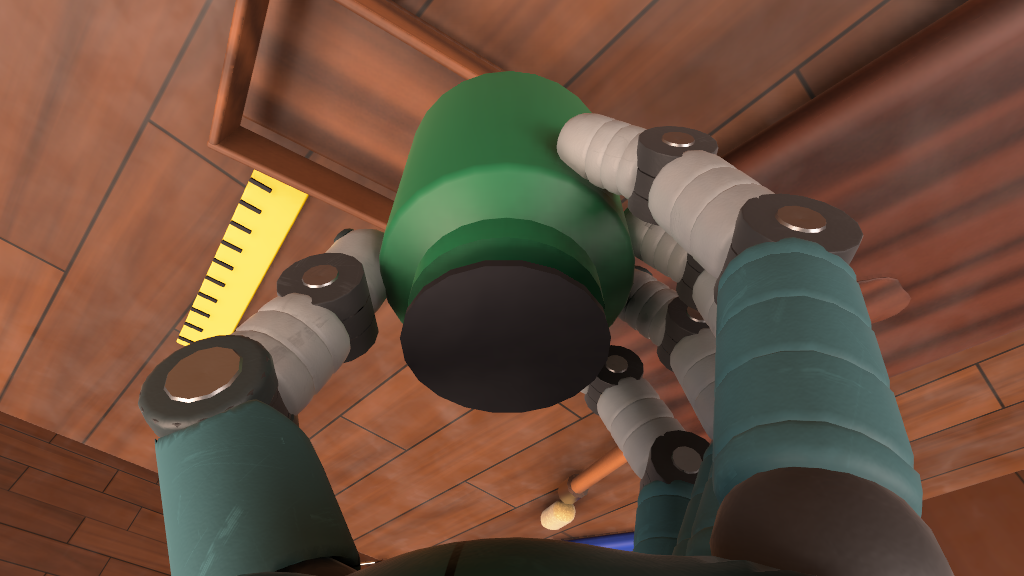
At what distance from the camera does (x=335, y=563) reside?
7.4 cm

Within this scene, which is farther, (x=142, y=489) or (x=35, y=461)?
(x=142, y=489)

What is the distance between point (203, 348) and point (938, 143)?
33.4 centimetres

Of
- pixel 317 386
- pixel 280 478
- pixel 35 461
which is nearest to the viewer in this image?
pixel 280 478

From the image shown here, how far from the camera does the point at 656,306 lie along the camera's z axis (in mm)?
135

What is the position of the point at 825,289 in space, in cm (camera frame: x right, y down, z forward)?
(4.0, 0.0, 6.4)

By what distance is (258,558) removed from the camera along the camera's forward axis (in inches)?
2.69

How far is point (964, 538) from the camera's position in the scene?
88.2cm

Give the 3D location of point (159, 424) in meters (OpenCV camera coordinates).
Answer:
(-0.062, 0.024, 0.087)

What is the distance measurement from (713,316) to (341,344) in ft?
0.274

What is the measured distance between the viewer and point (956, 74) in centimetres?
23.5

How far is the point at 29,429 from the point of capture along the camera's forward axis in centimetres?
116.9

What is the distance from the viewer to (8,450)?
1124 mm

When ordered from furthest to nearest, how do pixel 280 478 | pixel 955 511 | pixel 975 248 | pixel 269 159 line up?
pixel 955 511
pixel 975 248
pixel 269 159
pixel 280 478

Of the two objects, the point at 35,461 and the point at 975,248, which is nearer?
the point at 975,248

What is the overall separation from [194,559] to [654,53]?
0.921ft

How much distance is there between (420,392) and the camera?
1.478ft

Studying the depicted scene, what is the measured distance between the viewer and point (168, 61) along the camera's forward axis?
0.274 metres

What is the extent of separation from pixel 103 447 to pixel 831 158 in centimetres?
69.7

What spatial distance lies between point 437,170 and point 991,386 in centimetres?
53.5

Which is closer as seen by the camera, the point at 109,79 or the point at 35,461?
the point at 109,79

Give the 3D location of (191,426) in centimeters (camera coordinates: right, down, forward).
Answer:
(-5.5, 2.4, 8.6)

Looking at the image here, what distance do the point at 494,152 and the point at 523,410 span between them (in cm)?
6.5
